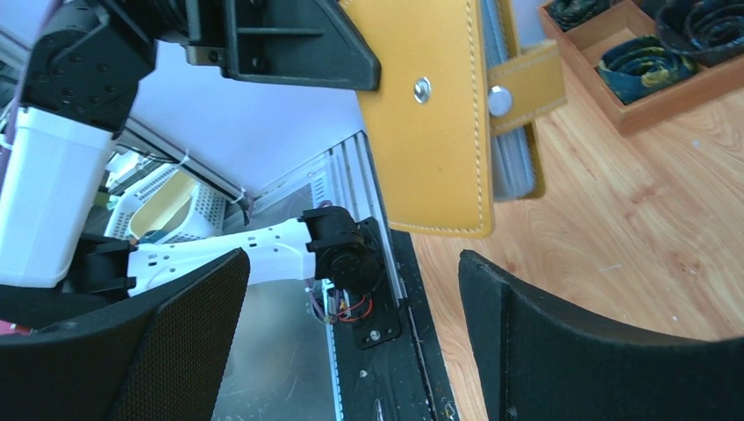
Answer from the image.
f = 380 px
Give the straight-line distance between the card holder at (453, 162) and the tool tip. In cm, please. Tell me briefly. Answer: Around 5.3 centimetres to the card holder at (453, 162).
